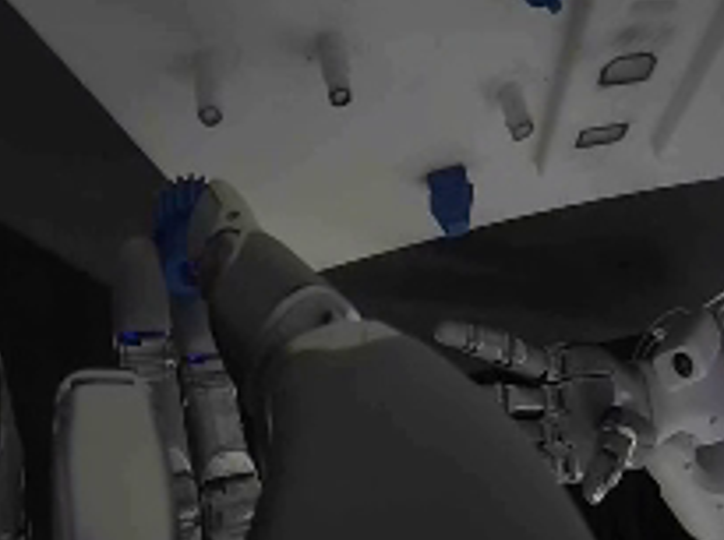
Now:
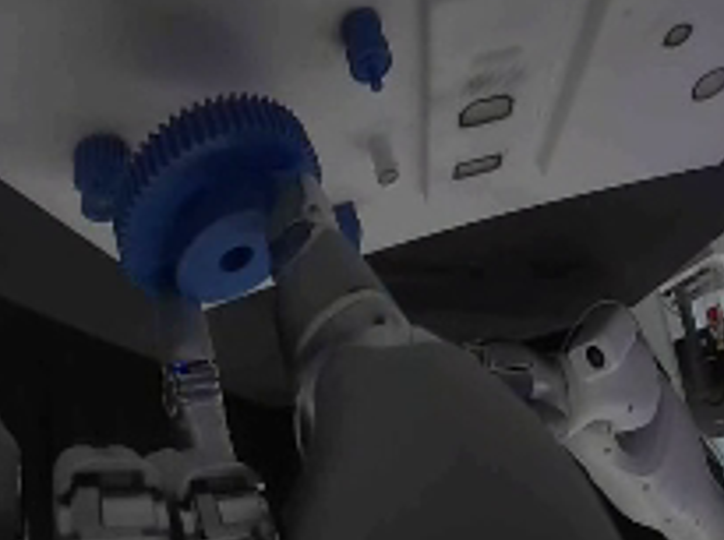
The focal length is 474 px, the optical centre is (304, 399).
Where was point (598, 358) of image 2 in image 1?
[686, 365]
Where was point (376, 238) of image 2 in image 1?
[486, 210]
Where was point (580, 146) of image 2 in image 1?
[697, 127]
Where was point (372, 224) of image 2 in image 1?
[484, 192]
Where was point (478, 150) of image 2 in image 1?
[607, 115]
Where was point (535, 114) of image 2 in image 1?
[666, 83]
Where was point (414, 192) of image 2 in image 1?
[529, 160]
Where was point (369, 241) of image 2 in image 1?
[478, 213]
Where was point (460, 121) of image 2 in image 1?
[601, 78]
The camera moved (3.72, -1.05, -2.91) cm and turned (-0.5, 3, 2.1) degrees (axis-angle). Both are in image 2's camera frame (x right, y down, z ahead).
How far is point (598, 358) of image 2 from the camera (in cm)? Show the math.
Same point in image 1: (686, 365)
Lens distortion: too large to triangulate
Depth ≈ 33.5 cm
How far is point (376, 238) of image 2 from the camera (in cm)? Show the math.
Same point in image 1: (486, 210)
Lens distortion: too large to triangulate
Depth ≈ 28.4 cm
